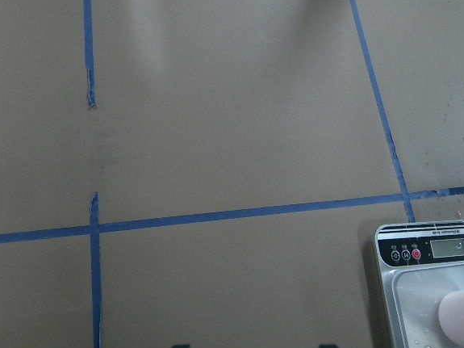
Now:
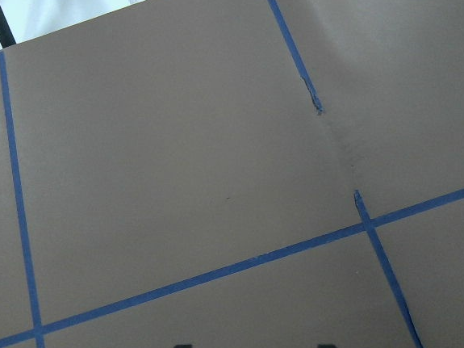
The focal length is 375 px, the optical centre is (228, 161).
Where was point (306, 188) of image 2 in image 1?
[45, 178]
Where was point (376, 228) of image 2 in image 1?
[100, 234]
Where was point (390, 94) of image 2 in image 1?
[165, 109]
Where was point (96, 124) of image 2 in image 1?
out of view
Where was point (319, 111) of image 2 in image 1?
[90, 106]
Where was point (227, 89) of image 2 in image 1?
[1, 55]
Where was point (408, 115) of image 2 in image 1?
[174, 134]
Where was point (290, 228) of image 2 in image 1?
[11, 216]
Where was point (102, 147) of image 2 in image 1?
out of view
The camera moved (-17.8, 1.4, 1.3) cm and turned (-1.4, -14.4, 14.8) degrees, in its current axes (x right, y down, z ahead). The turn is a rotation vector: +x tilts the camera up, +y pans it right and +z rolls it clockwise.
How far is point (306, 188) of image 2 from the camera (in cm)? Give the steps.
In image 1: (45, 178)
Lens distortion: small
With the camera's turn undone = (45, 178) rotated by (1.4, 14.4, -14.8) degrees = (158, 199)
Parallax in x = 158 − 306 = -148 px
Pixels from centre = 158 − 228 = -70 px
Depth = (focal length × move right − pixels from centre × move ahead) ÷ parallax = (375 × (-17.8) − (-70) × 1.3) ÷ (-148) = (-6675 − (-91)) ÷ (-148) = -6584 ÷ (-148) = 44.5 cm
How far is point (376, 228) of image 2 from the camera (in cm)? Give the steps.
In image 1: (100, 234)
Lens distortion: small
With the camera's turn undone = (100, 234) rotated by (1.4, 14.4, -14.8) degrees = (218, 239)
Parallax in x = 218 − 376 = -158 px
Pixels from centre = 218 − 228 = -10 px
Depth = (focal length × move right − pixels from centre × move ahead) ÷ parallax = (375 × (-17.8) − (-10) × 1.3) ÷ (-158) = (-6675 − (-13)) ÷ (-158) = -6662 ÷ (-158) = 42.2 cm
